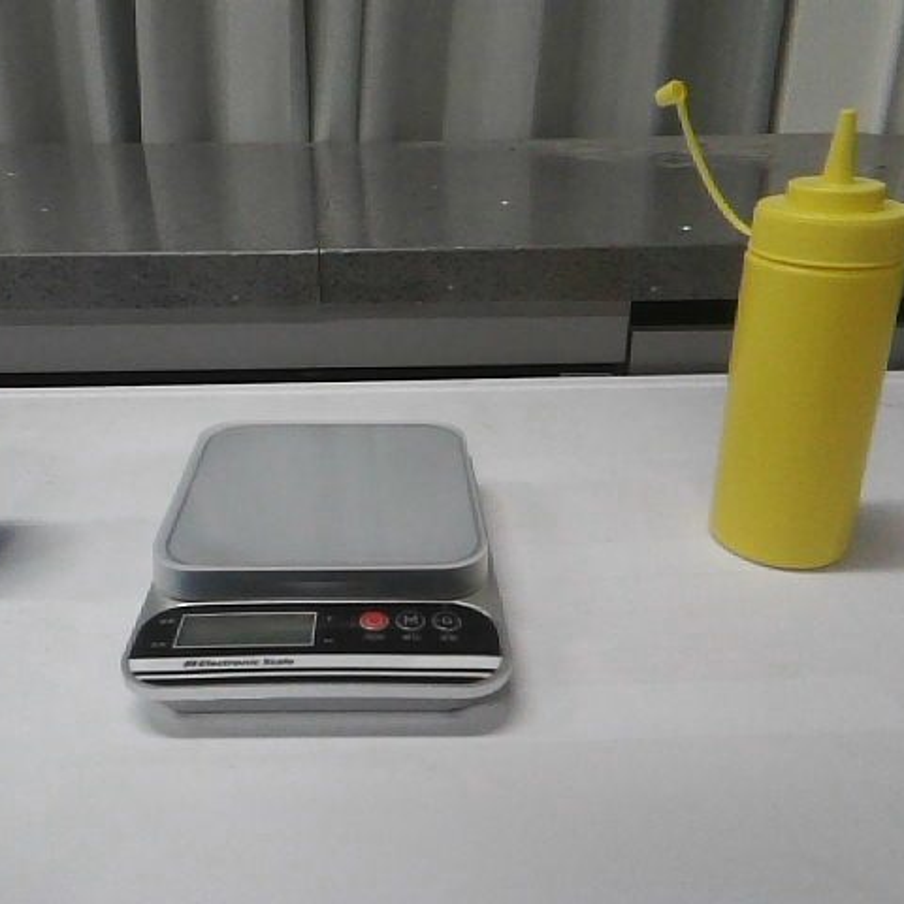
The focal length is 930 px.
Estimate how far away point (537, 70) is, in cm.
117.8
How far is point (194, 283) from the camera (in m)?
0.628
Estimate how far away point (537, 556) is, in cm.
44.8
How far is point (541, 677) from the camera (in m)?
0.367
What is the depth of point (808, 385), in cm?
40.0
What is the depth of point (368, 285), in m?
0.635
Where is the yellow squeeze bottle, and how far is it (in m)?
(814, 321), 0.389 m
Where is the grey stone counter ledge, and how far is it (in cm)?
(477, 221), 129.1 cm
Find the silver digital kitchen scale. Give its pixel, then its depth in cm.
(319, 582), 38.6 cm
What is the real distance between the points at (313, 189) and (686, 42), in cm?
51.4
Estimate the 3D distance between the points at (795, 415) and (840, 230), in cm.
8.0
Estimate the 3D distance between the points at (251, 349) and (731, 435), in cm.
35.2
